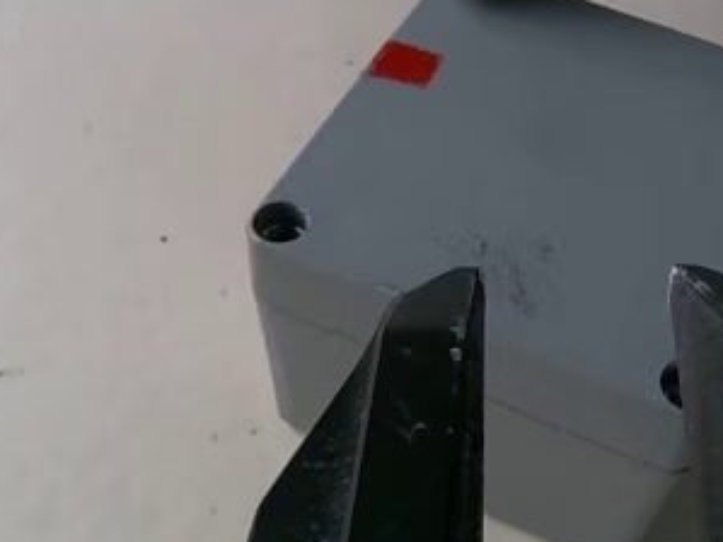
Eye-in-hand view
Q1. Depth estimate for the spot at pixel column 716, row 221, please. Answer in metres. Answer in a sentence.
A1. The spot at pixel column 716, row 221 sits 0.140 m from the camera.

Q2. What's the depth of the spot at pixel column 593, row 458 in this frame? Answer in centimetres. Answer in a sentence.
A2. From where the picture was taken, the spot at pixel column 593, row 458 is about 14.0 cm away.

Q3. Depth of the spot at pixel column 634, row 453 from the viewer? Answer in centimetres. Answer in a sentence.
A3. Looking through the camera, the spot at pixel column 634, row 453 is about 13.3 cm away.

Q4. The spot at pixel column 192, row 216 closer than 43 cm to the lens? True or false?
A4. True.

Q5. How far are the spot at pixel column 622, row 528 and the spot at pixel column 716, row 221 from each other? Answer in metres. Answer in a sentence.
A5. Going straight from the spot at pixel column 622, row 528 to the spot at pixel column 716, row 221 covers 0.052 m.

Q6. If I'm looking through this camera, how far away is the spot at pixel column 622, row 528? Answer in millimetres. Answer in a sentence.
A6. The estimated depth of the spot at pixel column 622, row 528 from the camera is 153 mm.

